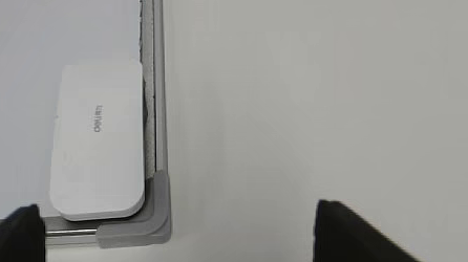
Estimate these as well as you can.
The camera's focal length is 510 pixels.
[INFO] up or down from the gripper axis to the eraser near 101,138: down
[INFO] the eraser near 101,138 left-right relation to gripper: left
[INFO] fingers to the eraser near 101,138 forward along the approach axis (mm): 223
